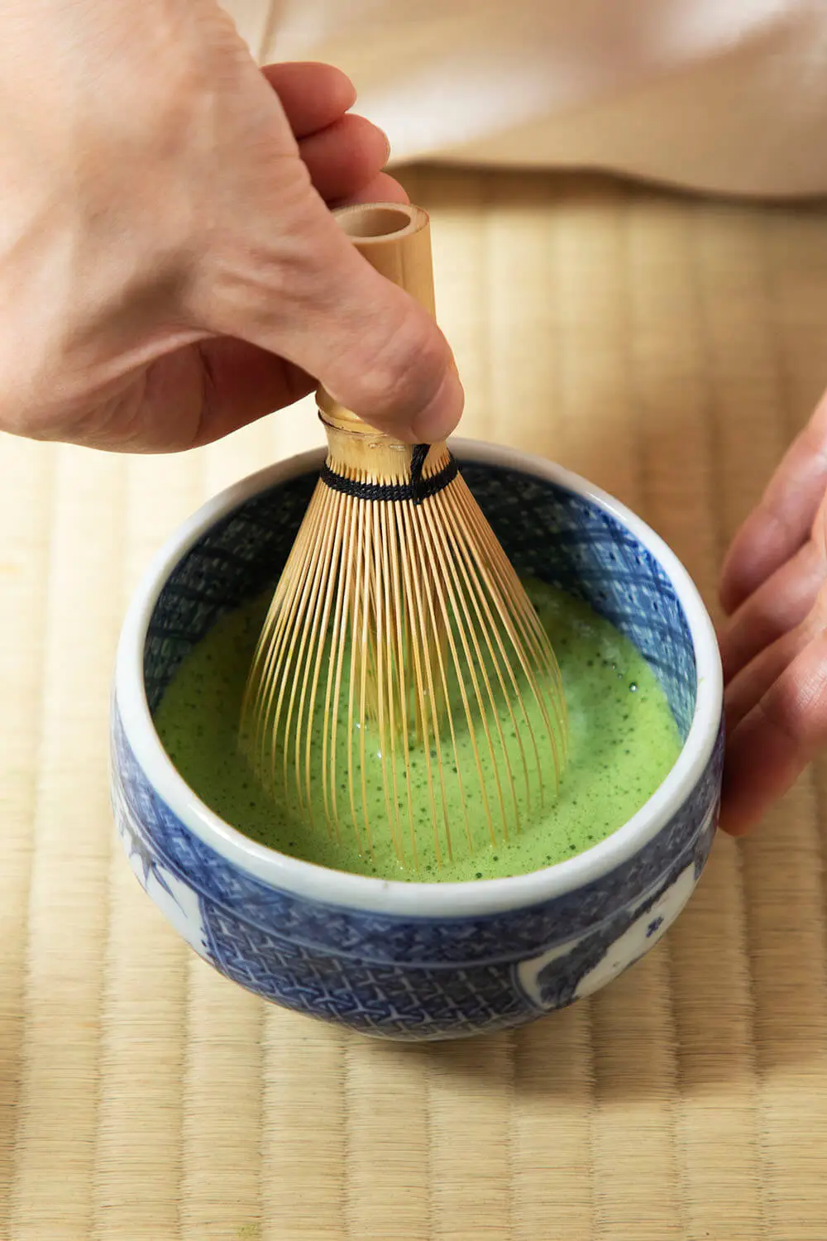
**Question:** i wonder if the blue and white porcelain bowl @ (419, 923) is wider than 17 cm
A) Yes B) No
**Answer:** B)

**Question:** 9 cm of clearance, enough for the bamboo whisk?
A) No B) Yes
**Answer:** B)

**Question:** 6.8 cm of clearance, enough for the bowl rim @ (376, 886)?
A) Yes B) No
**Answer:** B)

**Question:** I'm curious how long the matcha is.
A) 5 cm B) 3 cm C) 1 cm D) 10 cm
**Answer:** D)

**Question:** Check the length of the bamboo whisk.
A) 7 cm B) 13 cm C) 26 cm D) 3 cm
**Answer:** B)

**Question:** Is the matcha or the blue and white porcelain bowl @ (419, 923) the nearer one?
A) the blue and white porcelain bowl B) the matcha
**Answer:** A)

